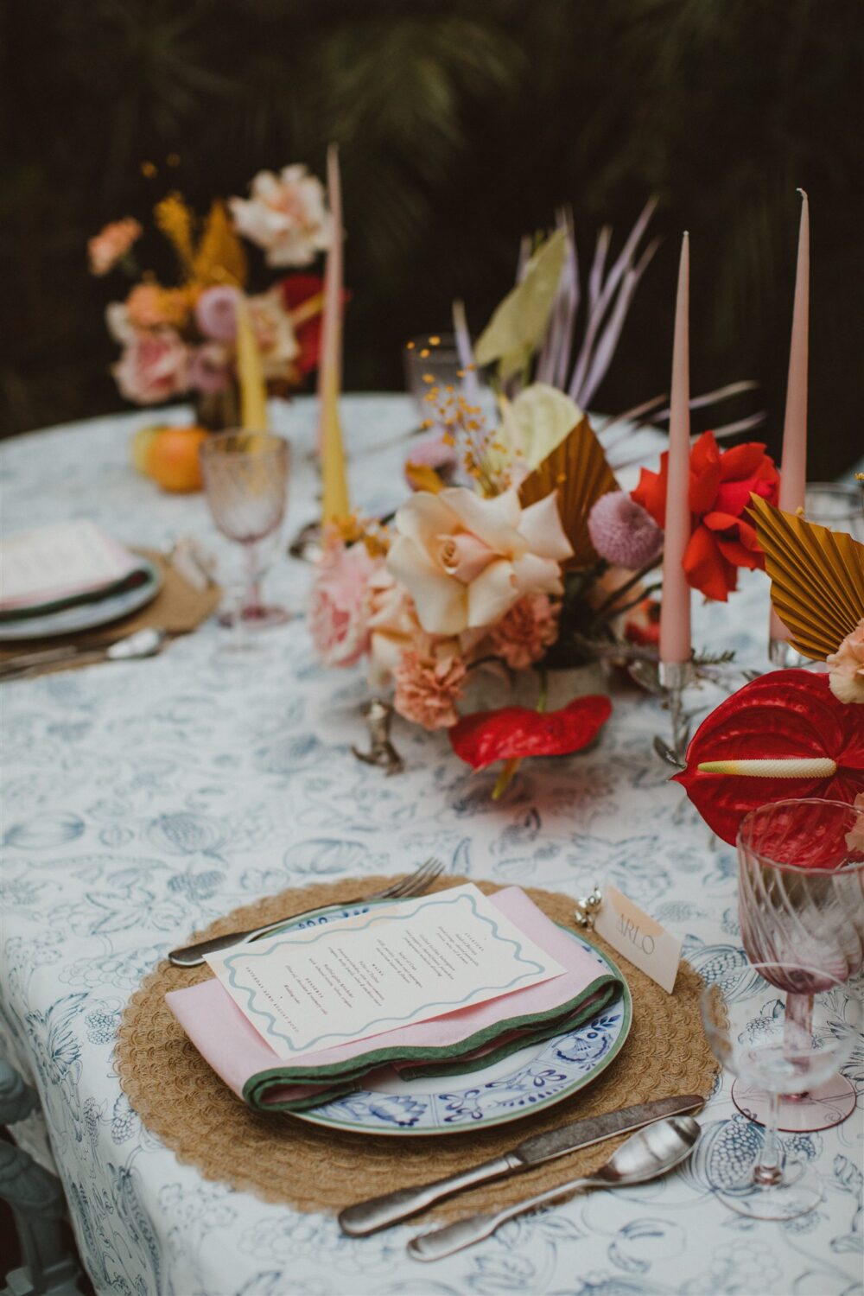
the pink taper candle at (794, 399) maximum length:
0.33 m
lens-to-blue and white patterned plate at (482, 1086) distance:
1.25 m
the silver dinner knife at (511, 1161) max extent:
0.23 m
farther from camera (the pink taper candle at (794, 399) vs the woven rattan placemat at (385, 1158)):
the pink taper candle
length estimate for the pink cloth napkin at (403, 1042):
0.26 m
